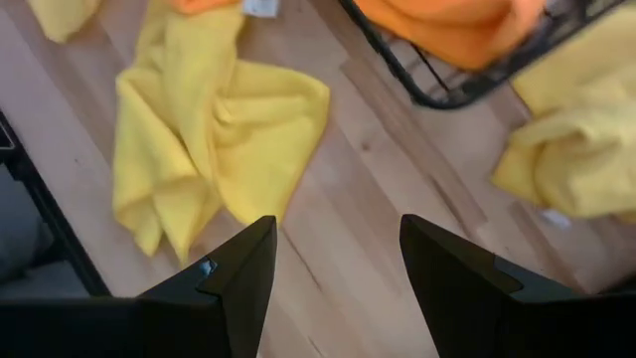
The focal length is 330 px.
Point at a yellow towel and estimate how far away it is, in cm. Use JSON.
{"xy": [208, 129], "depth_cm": 26.5}
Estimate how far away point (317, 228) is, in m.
0.287
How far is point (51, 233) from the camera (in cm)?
32.2
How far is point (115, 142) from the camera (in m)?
0.295
